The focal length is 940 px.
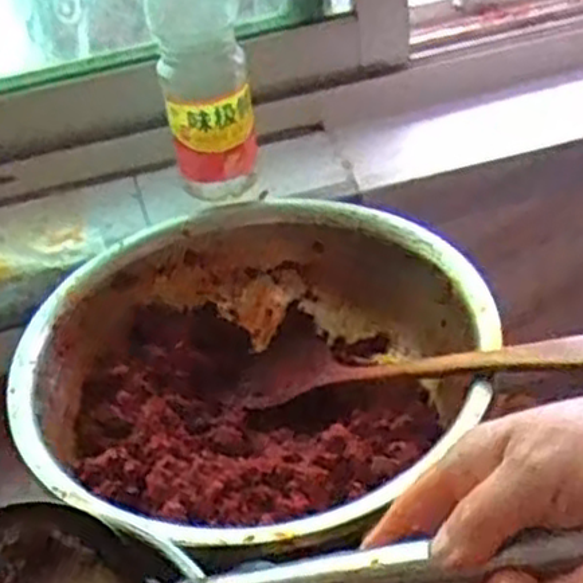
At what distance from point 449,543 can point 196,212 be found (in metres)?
0.557

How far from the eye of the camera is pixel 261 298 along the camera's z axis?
2.845 feet

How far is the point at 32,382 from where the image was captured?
69.6 cm

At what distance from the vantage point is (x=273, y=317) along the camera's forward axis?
2.855 ft

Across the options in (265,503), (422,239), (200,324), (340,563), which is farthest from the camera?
(200,324)

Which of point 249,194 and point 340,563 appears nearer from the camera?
point 340,563

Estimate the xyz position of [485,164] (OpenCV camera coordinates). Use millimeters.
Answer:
(183, -120, 903)

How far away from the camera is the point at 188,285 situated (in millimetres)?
858

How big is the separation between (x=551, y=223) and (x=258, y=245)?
318 millimetres

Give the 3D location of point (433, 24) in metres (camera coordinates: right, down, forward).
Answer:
(0.162, -0.305, 1.093)

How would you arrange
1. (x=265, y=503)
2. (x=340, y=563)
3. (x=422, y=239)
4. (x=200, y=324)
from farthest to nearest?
(x=200, y=324) → (x=422, y=239) → (x=265, y=503) → (x=340, y=563)

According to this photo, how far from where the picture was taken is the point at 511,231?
96.3cm

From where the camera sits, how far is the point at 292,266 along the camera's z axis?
2.798ft

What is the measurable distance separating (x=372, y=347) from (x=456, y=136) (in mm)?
244

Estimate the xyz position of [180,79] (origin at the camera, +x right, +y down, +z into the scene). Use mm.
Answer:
(-96, -184, 815)

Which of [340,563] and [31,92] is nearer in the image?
[340,563]

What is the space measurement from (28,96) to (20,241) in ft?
0.437

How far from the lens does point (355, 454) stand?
0.664m

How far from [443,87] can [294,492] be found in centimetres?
48.8

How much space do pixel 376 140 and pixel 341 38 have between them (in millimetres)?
109

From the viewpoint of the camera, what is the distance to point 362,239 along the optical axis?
0.823m

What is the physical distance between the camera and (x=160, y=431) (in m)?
0.722
